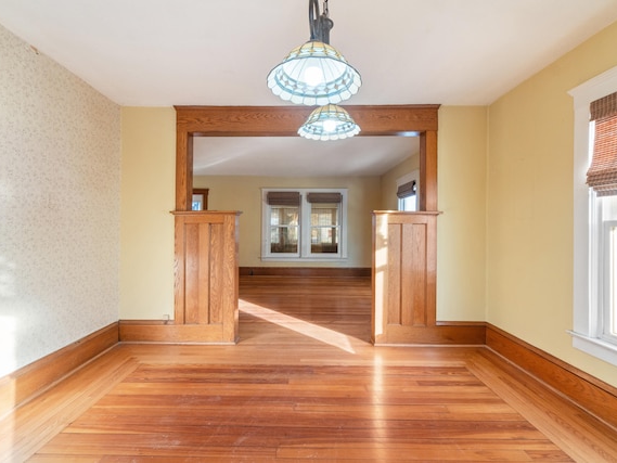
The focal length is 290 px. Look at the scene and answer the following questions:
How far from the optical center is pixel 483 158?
2.75 meters

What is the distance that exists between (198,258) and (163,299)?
0.53m

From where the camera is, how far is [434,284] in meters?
2.76

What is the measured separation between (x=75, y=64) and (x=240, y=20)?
1.35 m

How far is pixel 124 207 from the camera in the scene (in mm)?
2706

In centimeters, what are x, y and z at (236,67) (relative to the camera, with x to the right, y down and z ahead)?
(-52, -117, 206)

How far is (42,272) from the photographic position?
1.91 meters

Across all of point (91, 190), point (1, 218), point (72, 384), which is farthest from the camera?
point (91, 190)

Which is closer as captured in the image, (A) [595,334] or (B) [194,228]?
(A) [595,334]

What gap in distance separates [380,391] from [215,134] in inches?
102

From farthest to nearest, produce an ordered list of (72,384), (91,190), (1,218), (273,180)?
1. (273,180)
2. (91,190)
3. (72,384)
4. (1,218)

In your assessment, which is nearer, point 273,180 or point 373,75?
point 373,75

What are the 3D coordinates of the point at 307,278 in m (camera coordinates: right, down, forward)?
(-0.04, 1.02, 6.34)

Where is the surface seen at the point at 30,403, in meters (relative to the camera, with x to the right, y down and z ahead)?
(-1.71, 1.06, 1.74)

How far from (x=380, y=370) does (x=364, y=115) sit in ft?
7.21

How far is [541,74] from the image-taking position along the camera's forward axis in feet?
7.00

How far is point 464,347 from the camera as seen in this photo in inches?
107

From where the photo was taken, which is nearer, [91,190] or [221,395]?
[221,395]

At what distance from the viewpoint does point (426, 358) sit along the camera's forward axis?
8.10 ft

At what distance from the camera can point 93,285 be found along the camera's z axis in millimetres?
2388

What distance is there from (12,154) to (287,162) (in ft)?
12.5

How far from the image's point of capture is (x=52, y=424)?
1.56 metres

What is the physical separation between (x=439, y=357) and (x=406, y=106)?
225 cm
